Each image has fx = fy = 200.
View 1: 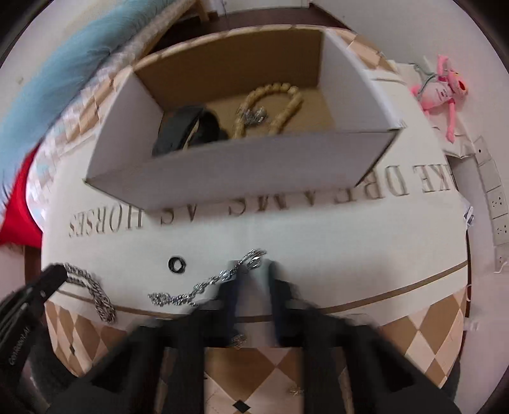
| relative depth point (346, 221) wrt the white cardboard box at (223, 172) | 2.7 cm |
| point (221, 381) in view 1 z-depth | 11.1 cm |
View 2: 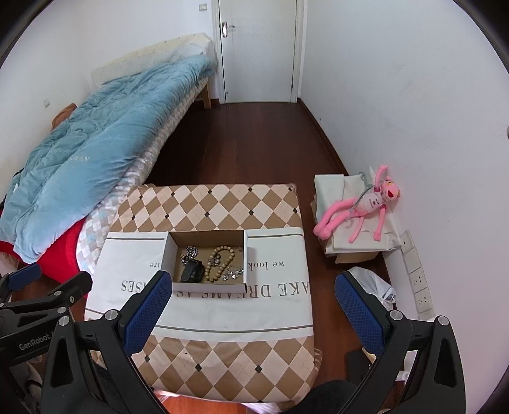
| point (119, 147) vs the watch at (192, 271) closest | The watch at (192, 271) |
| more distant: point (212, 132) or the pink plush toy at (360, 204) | Point (212, 132) |
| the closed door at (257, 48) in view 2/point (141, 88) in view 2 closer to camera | Point (141, 88) in view 2 |
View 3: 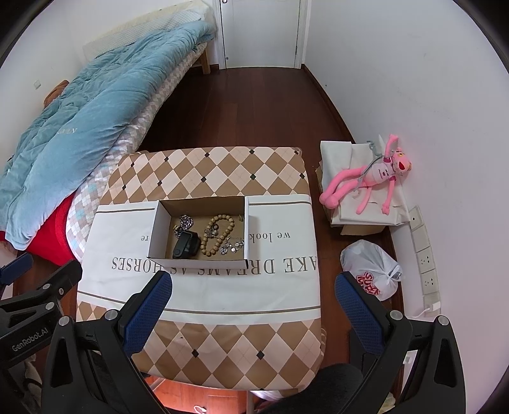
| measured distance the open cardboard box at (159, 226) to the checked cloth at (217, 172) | 19.8 cm |
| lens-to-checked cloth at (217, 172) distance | 47.2 cm |
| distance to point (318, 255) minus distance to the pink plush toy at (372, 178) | 11.7 cm |
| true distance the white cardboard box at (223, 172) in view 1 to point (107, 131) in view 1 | 9.6 cm |
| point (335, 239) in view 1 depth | 12.7 cm |
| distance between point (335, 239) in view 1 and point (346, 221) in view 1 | 1.6 cm |
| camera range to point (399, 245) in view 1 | 11.7 cm |
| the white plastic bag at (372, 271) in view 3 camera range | 62.0 cm |
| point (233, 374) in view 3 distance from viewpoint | 27.1 cm |
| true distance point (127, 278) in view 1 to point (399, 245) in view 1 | 22.6 cm |
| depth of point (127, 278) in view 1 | 14.2 cm |
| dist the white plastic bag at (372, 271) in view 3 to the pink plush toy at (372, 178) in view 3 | 37.9 cm |
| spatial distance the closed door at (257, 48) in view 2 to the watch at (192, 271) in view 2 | 222.4 cm |
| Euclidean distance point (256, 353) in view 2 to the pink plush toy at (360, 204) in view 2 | 74.5 cm |
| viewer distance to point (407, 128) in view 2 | 54.7 cm |
